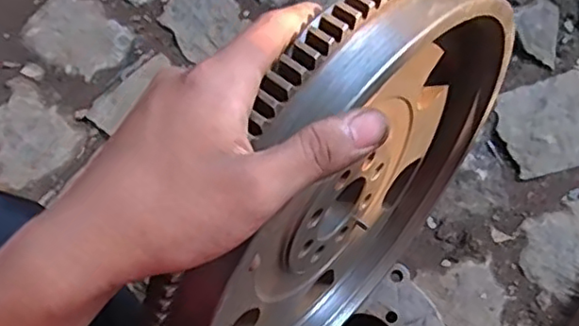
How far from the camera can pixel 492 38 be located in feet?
1.363

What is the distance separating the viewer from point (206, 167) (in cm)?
23.8

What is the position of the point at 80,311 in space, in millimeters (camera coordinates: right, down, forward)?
(-83, 60, 242)

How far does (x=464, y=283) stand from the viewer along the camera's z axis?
2.720ft

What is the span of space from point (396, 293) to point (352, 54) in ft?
1.095

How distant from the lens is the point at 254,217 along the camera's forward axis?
0.243 meters

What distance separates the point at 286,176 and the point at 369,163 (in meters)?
0.180

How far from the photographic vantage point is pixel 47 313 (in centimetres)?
23.2

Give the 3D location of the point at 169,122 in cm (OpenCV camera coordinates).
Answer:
(-4.7, -1.4, 24.8)

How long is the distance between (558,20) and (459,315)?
0.490 meters

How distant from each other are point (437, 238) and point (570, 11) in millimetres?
422

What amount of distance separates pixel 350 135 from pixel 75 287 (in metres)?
0.124

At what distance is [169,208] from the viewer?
231 mm

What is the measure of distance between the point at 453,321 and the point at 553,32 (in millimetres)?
478

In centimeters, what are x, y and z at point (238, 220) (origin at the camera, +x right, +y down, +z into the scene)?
(-2.0, 2.4, 24.0)

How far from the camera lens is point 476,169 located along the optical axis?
89.4 centimetres

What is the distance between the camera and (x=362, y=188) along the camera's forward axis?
43.5 cm

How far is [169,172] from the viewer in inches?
9.30
